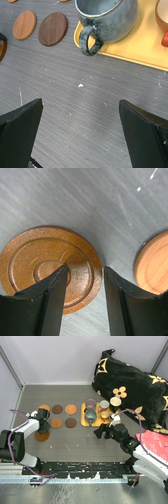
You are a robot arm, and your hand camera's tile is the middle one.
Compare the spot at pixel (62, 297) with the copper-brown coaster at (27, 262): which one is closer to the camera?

the spot at pixel (62, 297)

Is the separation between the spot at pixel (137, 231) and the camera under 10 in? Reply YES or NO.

YES

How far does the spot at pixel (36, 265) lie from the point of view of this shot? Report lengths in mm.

145 mm

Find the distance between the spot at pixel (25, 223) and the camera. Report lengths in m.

0.135 m

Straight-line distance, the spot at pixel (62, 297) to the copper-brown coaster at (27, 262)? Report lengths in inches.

2.1 in

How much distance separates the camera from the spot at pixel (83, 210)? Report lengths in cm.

13.2 cm

